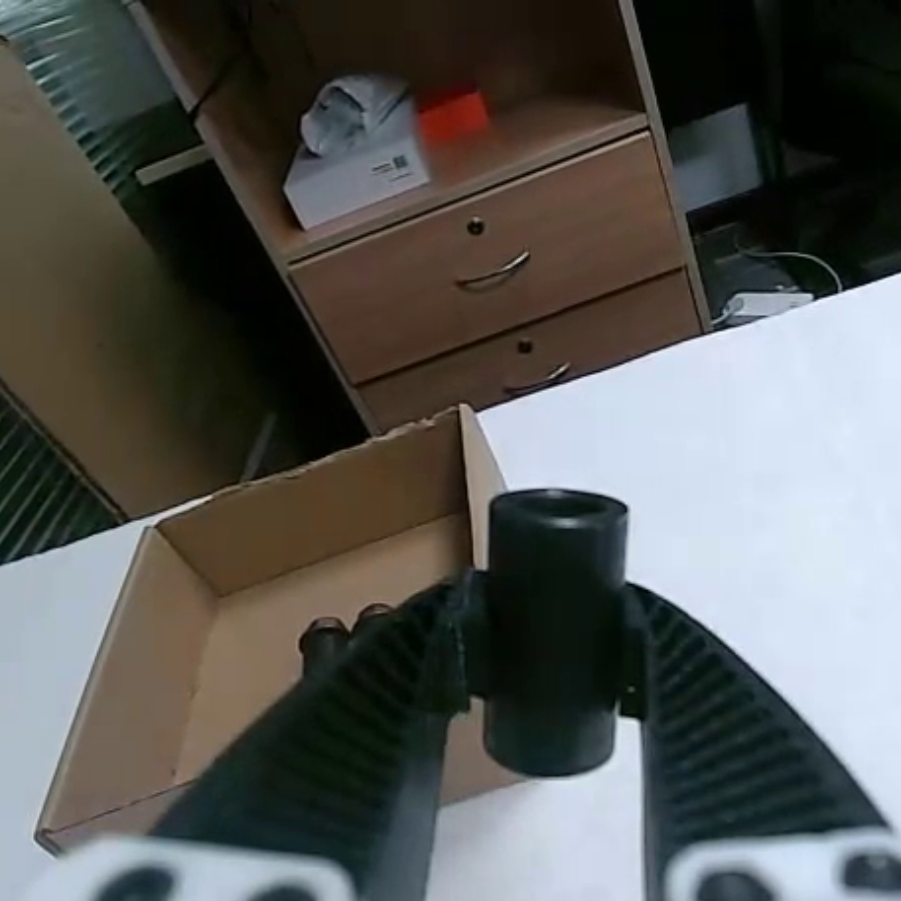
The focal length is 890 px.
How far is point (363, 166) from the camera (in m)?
0.97
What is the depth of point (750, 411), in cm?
36.5
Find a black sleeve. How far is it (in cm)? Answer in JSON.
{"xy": [553, 622], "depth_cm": 13.1}
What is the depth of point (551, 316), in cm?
101.6
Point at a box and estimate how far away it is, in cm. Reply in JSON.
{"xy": [148, 651], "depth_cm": 32.9}
